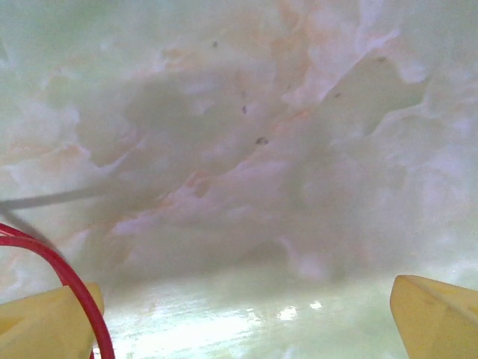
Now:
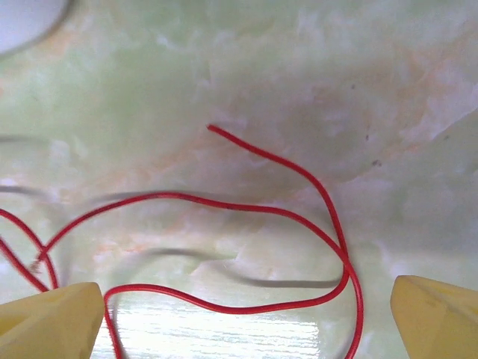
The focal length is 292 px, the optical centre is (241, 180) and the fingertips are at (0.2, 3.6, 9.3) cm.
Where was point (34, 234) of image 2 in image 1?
out of view
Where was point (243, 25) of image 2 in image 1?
out of view
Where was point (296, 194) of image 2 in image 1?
[167, 200]
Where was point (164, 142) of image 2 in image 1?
out of view
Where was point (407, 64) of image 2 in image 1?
[277, 7]
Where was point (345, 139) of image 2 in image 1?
[218, 115]
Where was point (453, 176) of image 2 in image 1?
[351, 141]
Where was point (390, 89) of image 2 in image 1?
[262, 43]
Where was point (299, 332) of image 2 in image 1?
out of view
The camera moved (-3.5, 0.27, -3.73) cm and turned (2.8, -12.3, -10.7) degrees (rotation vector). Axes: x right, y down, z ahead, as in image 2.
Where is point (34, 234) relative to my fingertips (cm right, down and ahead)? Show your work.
Match in image 1: out of view, so can't triangulate
Depth ~ 16.9 cm
Right of the camera = (x - centre x) * depth / focal length = (34 - 241) * 16.9 / 292 = -12.0 cm
Down from the camera = (y - centre y) * depth / focal length = (234 - 180) * 16.9 / 292 = 3.1 cm
Offset = (right, down, depth) - fingertips = (-12.0, 3.1, 16.9) - (0.2, 3.6, 9.3) = (-12.2, -0.5, 7.6) cm
Would the fingertips close on that exact spot? no
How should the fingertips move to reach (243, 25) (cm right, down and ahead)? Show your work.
Match in image 1: out of view, so can't triangulate
Depth ~ 15.9 cm
Right of the camera = (x - centre x) * depth / focal length = (243 - 241) * 15.9 / 292 = 0.1 cm
Down from the camera = (y - centre y) * depth / focal length = (25 - 180) * 15.9 / 292 = -8.4 cm
Offset = (right, down, depth) - fingertips = (0.1, -8.4, 15.9) - (0.2, 3.6, 9.3) = (-0.1, -12.0, 6.6) cm
Would the fingertips close on that exact spot? no
